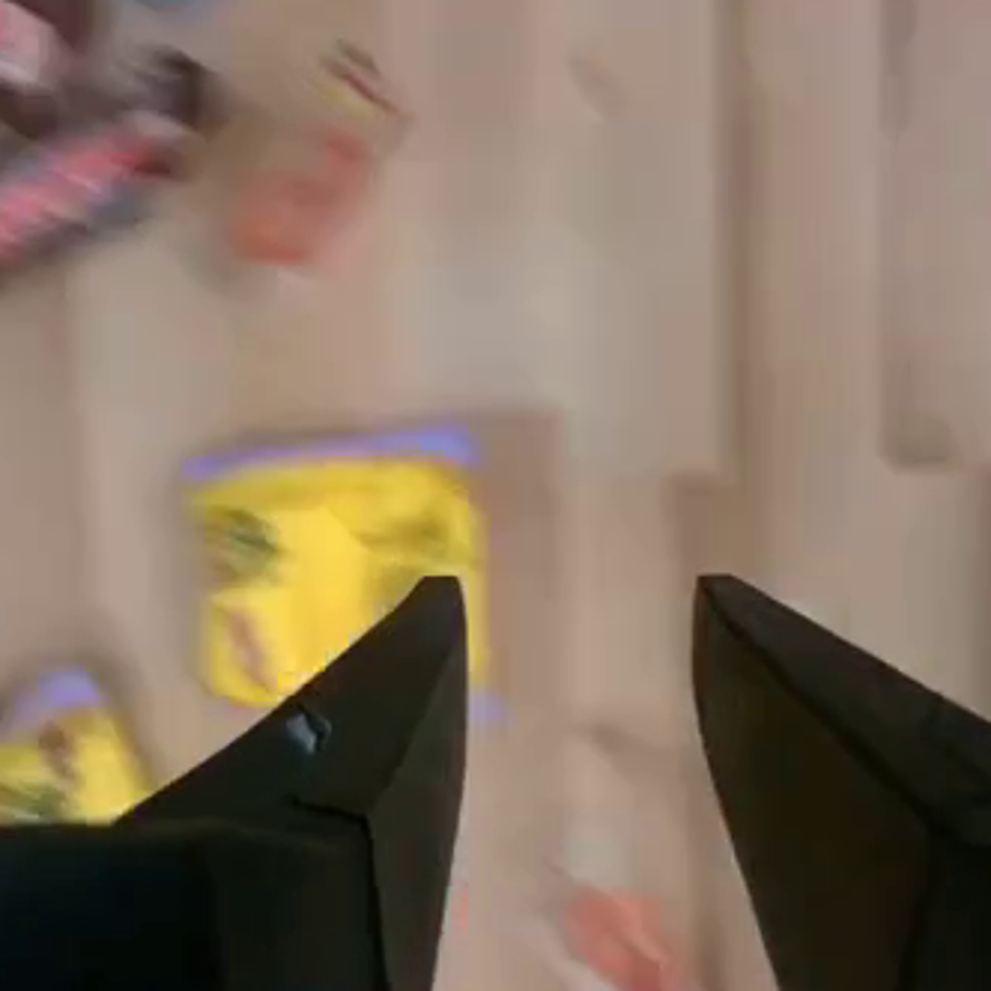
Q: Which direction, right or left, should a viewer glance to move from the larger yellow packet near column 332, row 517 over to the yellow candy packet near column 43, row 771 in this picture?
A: Left.
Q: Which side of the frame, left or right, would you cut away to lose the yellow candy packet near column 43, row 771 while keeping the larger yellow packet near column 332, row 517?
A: Left.
